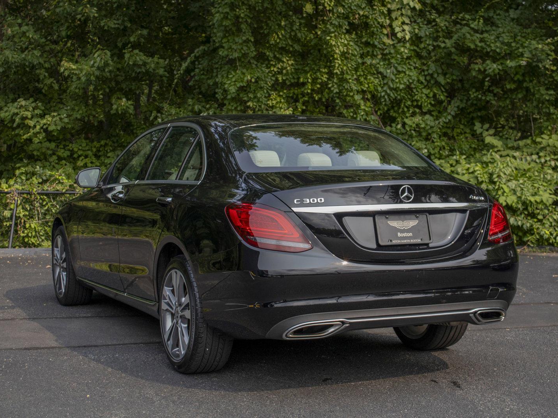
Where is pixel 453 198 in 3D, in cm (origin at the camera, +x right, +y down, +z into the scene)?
(99, -6, 428)

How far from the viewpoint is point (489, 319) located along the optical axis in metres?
4.40

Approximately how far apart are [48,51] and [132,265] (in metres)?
14.7

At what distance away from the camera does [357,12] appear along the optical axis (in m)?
15.3

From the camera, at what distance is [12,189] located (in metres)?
12.8

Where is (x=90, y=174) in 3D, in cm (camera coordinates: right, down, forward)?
(-164, -30, 659)

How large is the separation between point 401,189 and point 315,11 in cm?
1285

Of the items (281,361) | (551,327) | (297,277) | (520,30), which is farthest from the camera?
(520,30)

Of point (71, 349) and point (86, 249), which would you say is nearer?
point (71, 349)

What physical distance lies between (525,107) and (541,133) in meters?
0.67

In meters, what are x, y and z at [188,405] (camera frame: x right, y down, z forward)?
(-0.49, 1.06, 4.08)

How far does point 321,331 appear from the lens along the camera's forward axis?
13.2 feet

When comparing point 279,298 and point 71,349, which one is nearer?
point 279,298

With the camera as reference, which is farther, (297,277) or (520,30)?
(520,30)

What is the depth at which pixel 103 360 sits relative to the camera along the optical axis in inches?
200

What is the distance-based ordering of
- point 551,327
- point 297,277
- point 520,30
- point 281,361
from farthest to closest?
point 520,30 > point 551,327 > point 281,361 > point 297,277

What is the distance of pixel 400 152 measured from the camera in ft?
17.0

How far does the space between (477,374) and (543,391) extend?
0.48 m

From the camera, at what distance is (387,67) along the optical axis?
16.0m

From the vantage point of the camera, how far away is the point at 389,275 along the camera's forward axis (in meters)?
4.02

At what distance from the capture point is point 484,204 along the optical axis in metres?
4.40

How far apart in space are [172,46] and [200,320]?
1632 centimetres

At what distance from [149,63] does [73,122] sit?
251 centimetres
